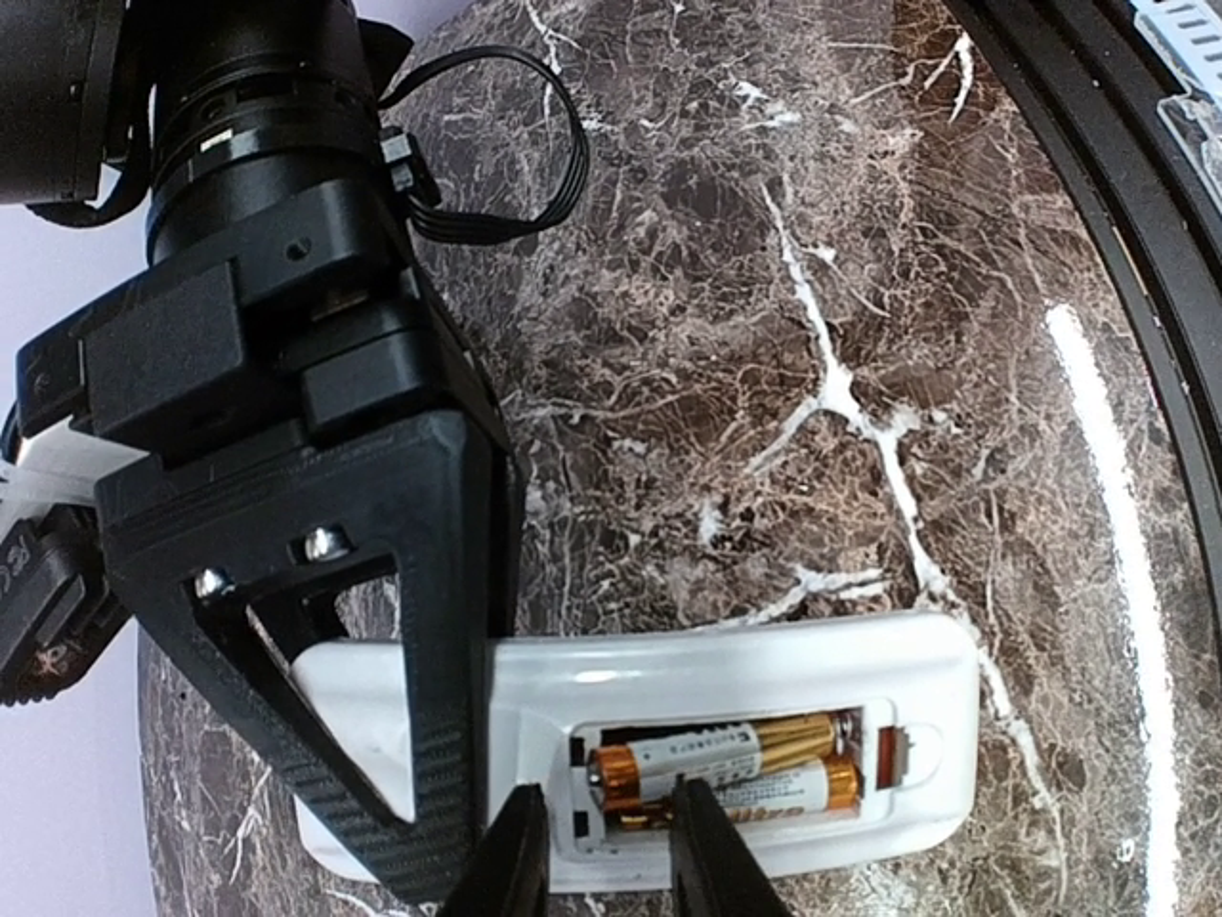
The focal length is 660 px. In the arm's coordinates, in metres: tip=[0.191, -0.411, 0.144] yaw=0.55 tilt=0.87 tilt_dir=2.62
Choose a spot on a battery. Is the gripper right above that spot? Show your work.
Battery: at (631, 774)
Where the gripper would land: (626, 801)
Error right in the picture ≈ 0.002 m
Error up in the picture ≈ 0.005 m
Picture right, in the arm's axes = (cos(yaw), sin(yaw)) = (cos(0.55), sin(0.55)) = (0.853, 0.523)
Picture up, in the arm's axes = (-sin(yaw), cos(yaw)) = (-0.523, 0.853)
Move = error right * picture right + error up * picture up = 0.002 * (0.853, 0.523) + 0.005 * (-0.523, 0.853) = (-0.001, 0.005) m
Target = tip + move = (0.191, -0.411) + (-0.001, 0.005) = (0.190, -0.406) m
Length of the move = sqrt((-0.001)^2 + 0.005^2) = 0.005 m
Lined up (within 0.02 m)? 0.005 < 0.02, so yes
